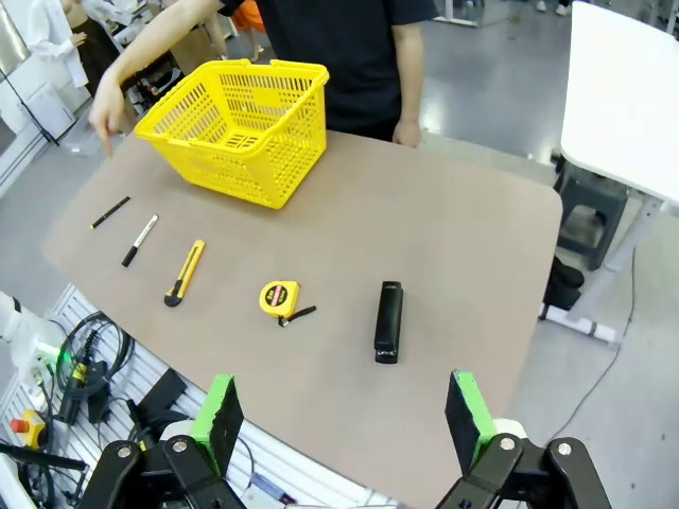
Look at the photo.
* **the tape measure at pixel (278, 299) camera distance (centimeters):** 61.0
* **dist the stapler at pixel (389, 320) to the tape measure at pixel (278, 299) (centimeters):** 18.6
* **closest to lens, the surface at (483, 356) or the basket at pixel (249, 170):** surface at (483, 356)
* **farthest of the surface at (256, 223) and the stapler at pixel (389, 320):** surface at (256, 223)
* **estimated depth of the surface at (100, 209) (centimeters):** 87.4
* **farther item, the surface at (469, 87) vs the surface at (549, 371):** surface at (469, 87)
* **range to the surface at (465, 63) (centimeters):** 246.0
